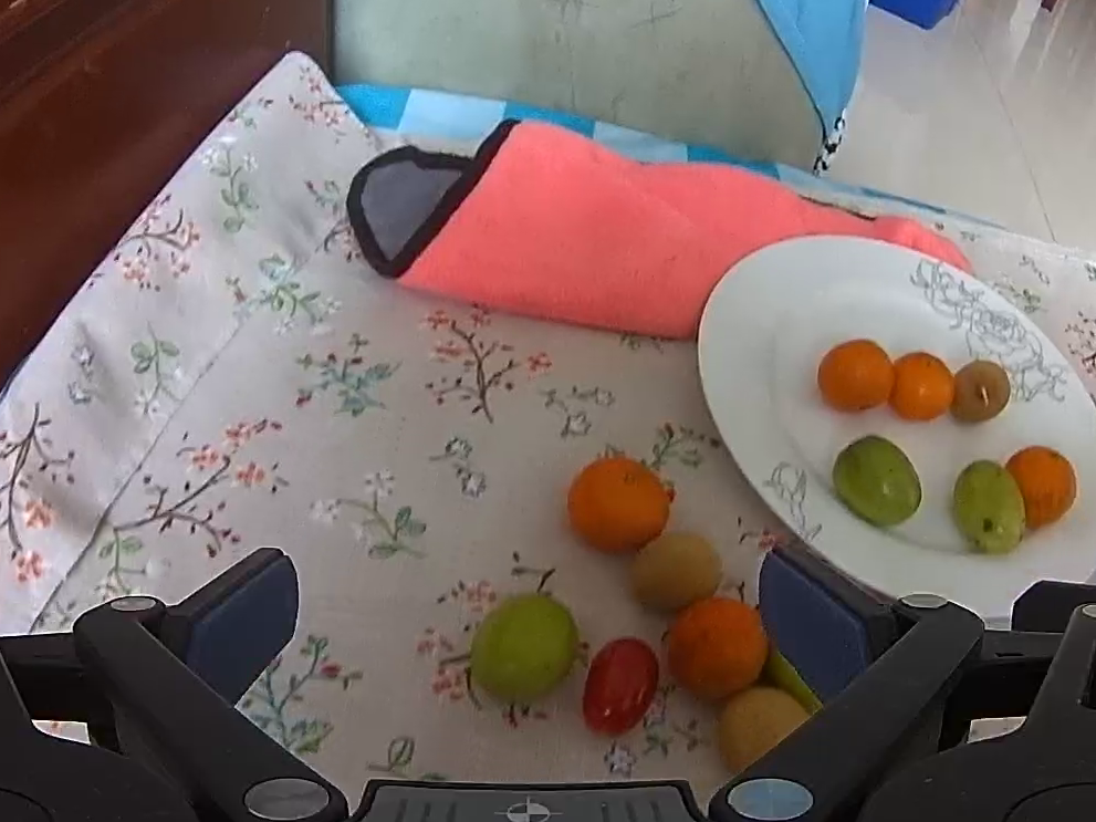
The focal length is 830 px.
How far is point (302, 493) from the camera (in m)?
0.277
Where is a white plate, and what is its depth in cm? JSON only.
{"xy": [791, 301], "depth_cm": 36.0}
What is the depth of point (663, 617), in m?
0.258
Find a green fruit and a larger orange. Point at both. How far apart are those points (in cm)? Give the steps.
Green fruit: at (876, 481), depth: about 26.8 cm
Larger orange: at (618, 506), depth: about 26.2 cm
Gap in the image plane: about 9.2 cm
Depth gap = 26.8 - 26.2 = 0.6 cm
Distance = sqrt(gap in the image plane^2 + depth gap^2) = sqrt(9.2^2 + 0.6^2) = 9.2 cm
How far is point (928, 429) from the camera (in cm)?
32.3
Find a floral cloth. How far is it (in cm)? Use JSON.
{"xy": [231, 391], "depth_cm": 30.7}
